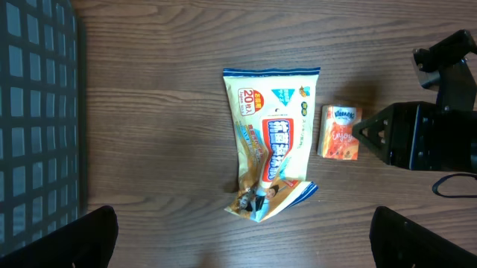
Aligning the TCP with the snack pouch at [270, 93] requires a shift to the right.
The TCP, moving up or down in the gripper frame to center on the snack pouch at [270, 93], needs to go 0.02 m down.
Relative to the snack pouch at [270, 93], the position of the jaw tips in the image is lower.
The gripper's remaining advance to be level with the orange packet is 0.23 m.
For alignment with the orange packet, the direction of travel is right.
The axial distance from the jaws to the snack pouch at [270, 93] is 0.25 m.
